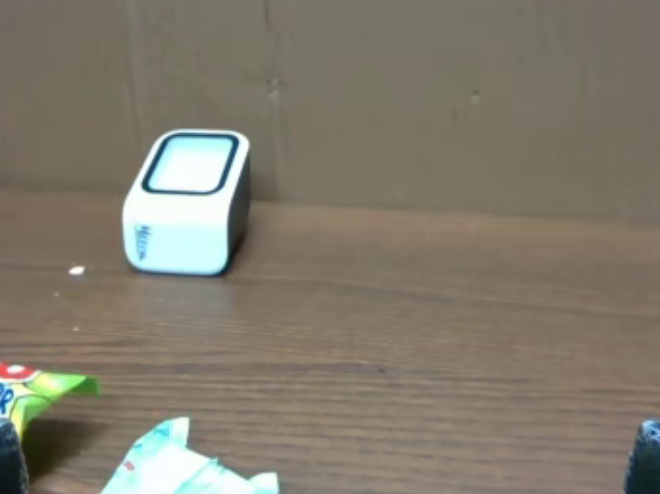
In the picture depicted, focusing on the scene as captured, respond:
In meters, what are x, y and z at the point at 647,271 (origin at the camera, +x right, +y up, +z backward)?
(0.263, -0.021, -0.520)

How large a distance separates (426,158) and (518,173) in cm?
9.0

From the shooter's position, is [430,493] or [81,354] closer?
[430,493]

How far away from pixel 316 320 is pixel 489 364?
12.7 centimetres

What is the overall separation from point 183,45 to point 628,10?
0.408 m

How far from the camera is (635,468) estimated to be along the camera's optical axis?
0.310ft

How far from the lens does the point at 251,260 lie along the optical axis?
0.544 metres

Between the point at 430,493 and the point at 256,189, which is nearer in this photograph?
the point at 430,493

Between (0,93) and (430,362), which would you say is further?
(0,93)

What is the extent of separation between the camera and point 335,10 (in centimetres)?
57.0

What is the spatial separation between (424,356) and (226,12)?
37.8 cm

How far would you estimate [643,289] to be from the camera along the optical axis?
495mm

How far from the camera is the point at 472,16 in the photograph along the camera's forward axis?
552 mm

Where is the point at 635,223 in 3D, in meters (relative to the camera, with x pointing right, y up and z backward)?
(0.296, 0.023, -0.604)

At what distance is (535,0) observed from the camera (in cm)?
53.8

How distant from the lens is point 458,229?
0.595 meters

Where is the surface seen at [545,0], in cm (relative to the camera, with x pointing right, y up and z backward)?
(18.8, 21.4, -53.6)

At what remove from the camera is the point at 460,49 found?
56.6cm

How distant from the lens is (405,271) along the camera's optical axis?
523mm

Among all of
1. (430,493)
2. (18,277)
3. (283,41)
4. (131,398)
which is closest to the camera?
(430,493)

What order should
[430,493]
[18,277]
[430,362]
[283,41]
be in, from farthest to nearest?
[283,41]
[18,277]
[430,362]
[430,493]

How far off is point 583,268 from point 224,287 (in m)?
0.300

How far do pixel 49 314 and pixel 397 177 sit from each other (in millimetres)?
346
